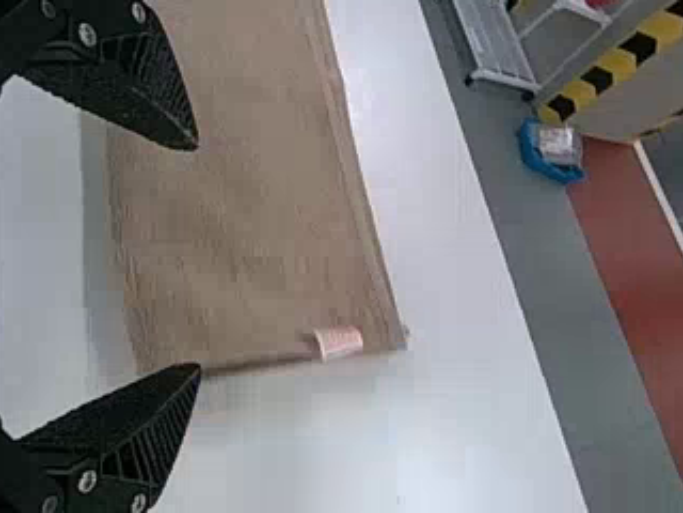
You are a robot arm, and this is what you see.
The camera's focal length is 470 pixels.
If you measured from the camera, would point 662,152 or point 314,402 be closer? Return JSON.

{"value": "point 314,402"}

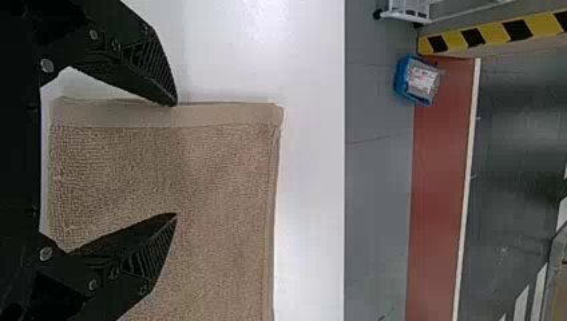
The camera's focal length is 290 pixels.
If you measured from the camera, would point 538,209 or point 447,118 be closer? Return JSON.

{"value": "point 447,118"}

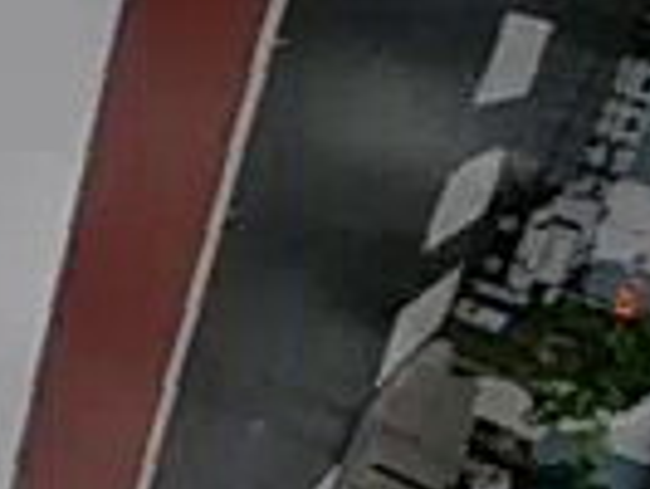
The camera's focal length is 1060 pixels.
If you measured from the camera, would point 398,70 or point 354,422 be closer? Return JSON.

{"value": "point 398,70"}

